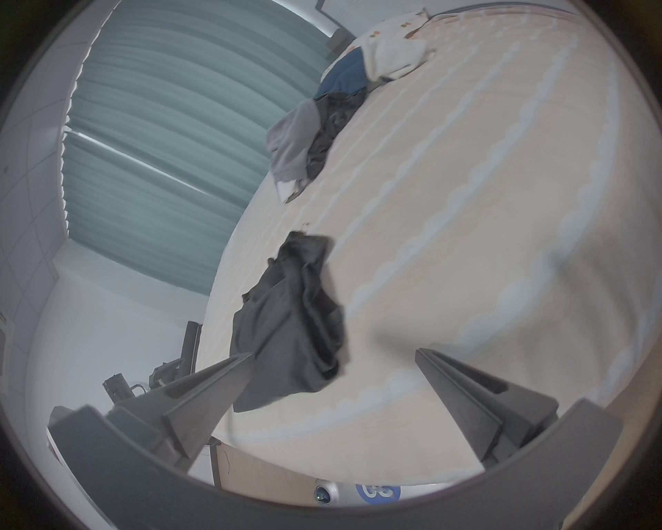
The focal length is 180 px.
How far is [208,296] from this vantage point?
2.44m

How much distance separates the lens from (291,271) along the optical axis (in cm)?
20.6

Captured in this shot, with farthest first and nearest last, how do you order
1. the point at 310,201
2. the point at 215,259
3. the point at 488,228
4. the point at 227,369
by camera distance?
the point at 215,259, the point at 310,201, the point at 488,228, the point at 227,369

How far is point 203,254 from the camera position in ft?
6.23

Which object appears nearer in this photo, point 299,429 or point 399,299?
point 399,299

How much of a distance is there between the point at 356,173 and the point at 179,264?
258.9 centimetres

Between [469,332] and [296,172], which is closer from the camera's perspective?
[469,332]

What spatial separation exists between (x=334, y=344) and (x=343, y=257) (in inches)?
3.53

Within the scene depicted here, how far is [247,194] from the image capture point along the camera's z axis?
61.45 inches

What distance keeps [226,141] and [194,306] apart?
7.309 ft

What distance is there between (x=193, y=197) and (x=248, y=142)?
764 mm

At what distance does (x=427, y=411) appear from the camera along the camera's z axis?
8.1 cm

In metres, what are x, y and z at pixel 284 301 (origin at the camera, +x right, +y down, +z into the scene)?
(-0.055, 0.042, 0.208)

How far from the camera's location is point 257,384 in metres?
0.22

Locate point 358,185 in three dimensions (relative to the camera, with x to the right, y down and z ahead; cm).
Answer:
(3.7, -10.3, 21.8)

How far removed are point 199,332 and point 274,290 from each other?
2644 millimetres

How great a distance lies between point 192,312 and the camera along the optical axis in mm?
2124

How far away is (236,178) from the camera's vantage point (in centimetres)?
142.9

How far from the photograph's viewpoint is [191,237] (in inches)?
66.91

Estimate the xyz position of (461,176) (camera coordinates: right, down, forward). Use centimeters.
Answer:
(10.4, -7.1, 11.4)

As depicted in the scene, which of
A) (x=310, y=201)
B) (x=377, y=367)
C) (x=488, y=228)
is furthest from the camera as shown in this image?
(x=310, y=201)

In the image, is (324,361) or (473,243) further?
(324,361)

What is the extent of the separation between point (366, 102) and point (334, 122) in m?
0.09
